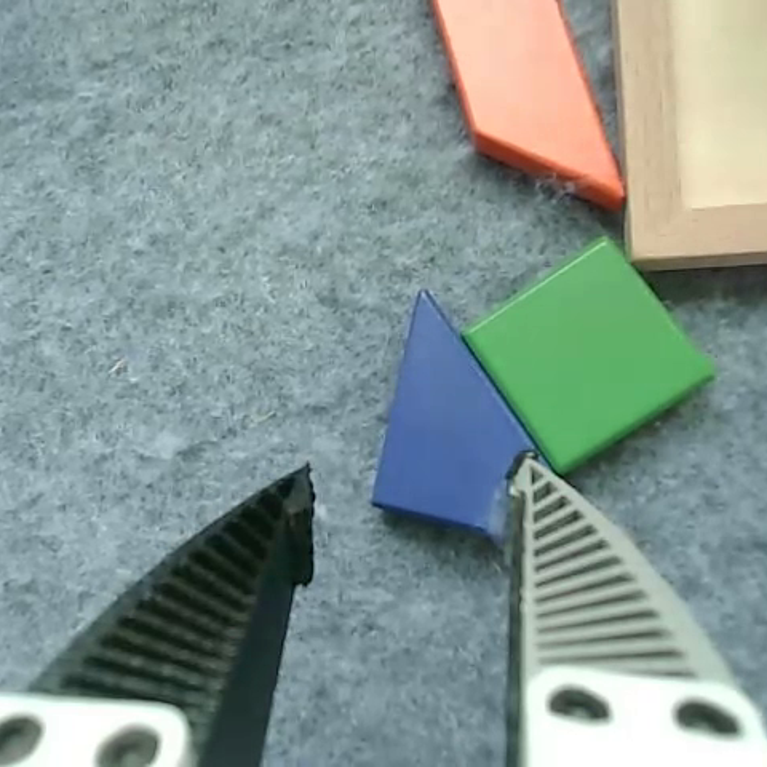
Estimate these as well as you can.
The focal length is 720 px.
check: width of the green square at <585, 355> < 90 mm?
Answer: yes
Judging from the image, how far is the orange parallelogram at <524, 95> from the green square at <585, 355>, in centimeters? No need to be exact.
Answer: approx. 6 cm
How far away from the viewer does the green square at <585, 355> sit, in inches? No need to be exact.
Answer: approx. 6 in
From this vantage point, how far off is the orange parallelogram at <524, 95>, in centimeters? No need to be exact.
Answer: approx. 15 cm
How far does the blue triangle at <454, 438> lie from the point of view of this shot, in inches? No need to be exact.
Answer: approx. 6 in
